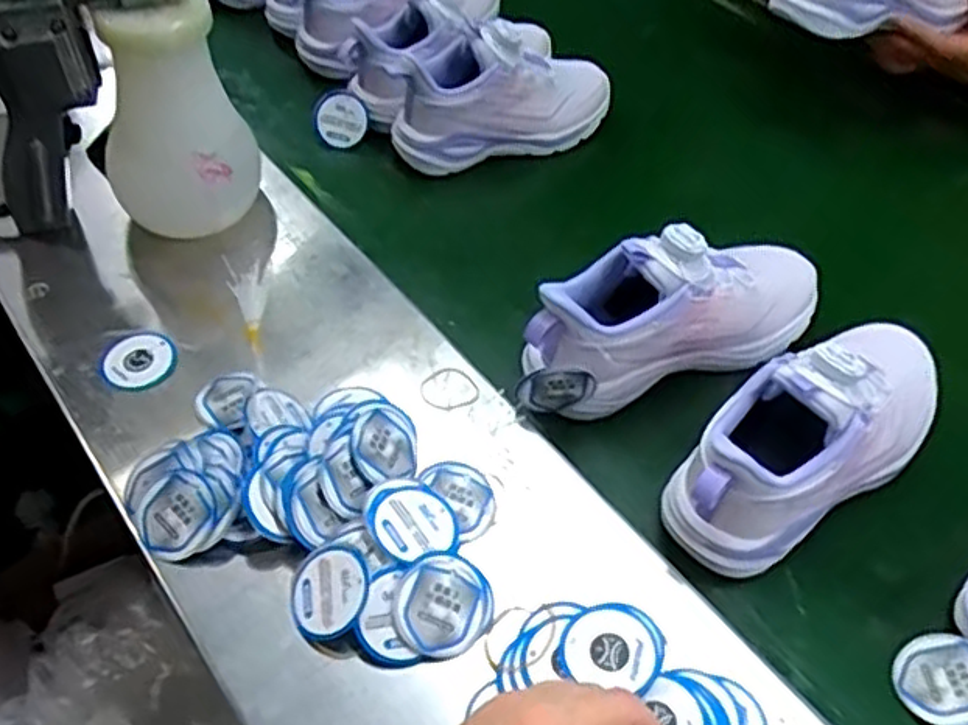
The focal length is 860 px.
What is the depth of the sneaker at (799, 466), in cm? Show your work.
Opposite edges: (670, 535), (928, 347)
Actual span across the line of sight ≈ 18.8 cm
Span in pixels = √((928 − 670)² + (535 − 347)²) = 319 px
Distance from the camera = focal length × actual span ÷ span in pixels = 860 × 18.8 ÷ 319 = 50.7 cm
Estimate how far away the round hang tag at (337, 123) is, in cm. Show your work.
Opposite edges: (340, 89), (340, 150)
Actual span across the line of sight ≈ 5.3 cm
Span in pixels = 150 − 89 = 61 px
Distance from the camera = focal length × actual span ÷ span in pixels = 860 × 5.3 ÷ 61 = 74.7 cm
